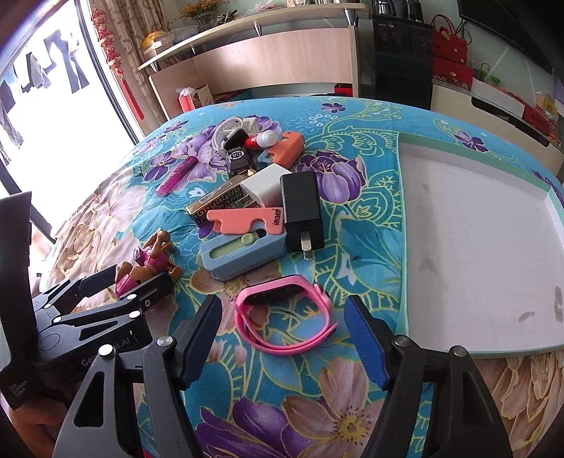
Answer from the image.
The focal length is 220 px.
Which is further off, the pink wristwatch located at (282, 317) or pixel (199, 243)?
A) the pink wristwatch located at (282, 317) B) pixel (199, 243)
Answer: B
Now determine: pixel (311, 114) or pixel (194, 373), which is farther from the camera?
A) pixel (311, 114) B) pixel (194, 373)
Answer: A
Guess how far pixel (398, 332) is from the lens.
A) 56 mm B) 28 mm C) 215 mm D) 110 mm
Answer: D
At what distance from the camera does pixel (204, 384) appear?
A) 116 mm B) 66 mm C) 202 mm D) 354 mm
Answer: A
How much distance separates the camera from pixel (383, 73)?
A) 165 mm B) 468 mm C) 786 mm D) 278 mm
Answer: C
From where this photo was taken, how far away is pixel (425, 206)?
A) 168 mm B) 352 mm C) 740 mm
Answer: A
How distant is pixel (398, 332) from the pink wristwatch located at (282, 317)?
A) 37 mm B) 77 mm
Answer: B
